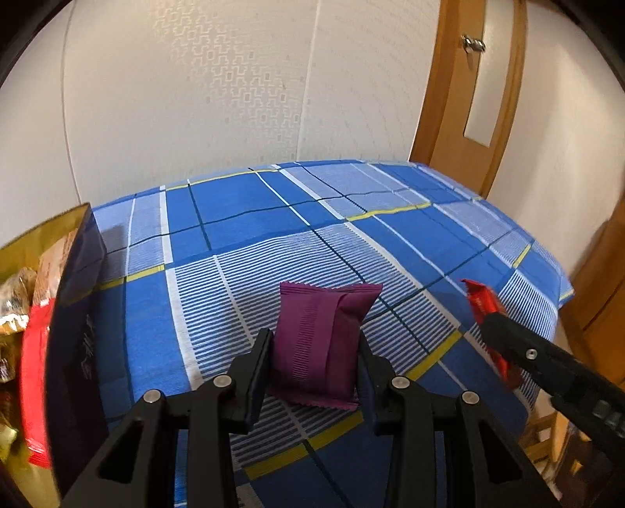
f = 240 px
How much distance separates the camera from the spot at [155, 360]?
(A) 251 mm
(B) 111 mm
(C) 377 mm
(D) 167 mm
B
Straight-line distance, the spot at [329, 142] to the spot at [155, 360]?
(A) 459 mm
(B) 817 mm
A
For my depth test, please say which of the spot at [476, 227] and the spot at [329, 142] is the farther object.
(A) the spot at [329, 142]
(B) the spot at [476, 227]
A
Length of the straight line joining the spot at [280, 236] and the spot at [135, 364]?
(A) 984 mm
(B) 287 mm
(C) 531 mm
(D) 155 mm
D
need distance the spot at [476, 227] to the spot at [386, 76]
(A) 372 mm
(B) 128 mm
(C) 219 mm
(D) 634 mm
A
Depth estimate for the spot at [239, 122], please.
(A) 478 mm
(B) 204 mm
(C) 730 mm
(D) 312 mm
D
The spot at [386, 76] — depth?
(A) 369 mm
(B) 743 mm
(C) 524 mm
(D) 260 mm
A
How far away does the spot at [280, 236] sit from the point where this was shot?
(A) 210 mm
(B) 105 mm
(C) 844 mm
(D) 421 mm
A
